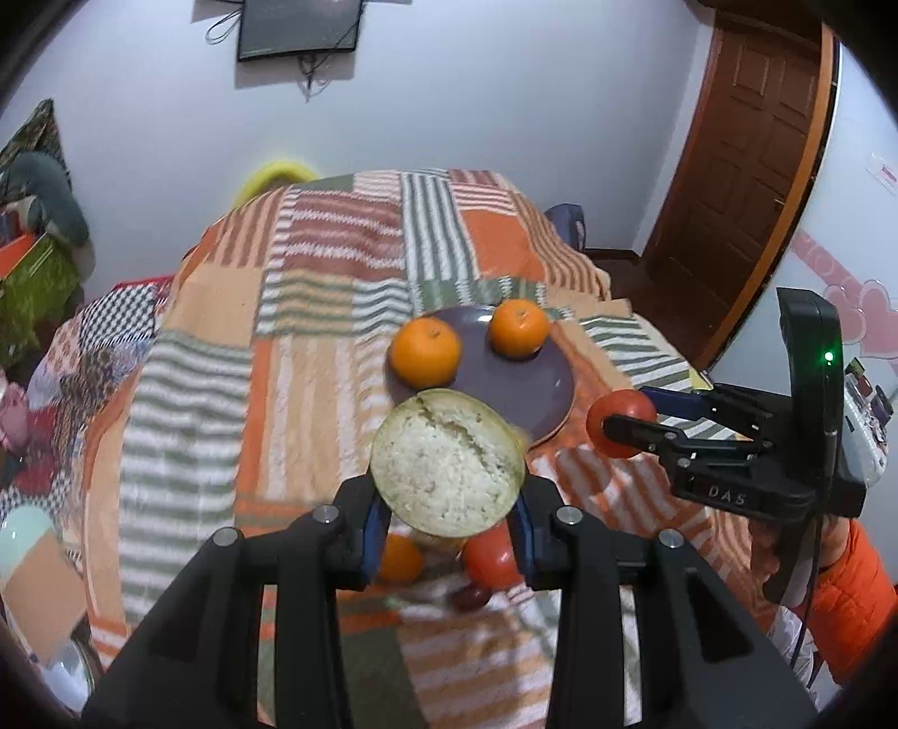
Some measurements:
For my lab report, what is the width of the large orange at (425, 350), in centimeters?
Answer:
About 6.4 cm
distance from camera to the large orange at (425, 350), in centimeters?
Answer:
About 31.0 cm
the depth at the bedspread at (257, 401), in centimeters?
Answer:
About 29.8 cm
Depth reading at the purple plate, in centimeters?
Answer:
About 34.4 cm
